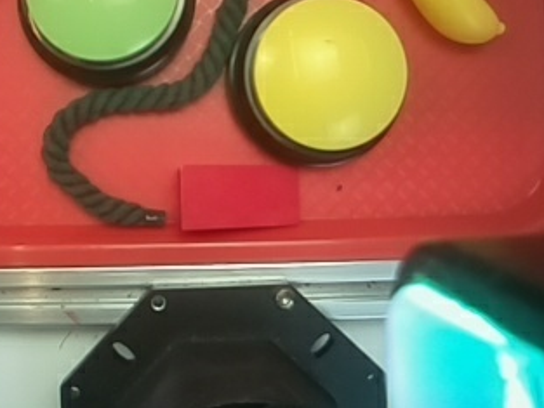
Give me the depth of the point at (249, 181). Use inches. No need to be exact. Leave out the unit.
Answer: 12
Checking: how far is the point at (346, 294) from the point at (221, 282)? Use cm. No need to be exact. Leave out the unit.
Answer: 6
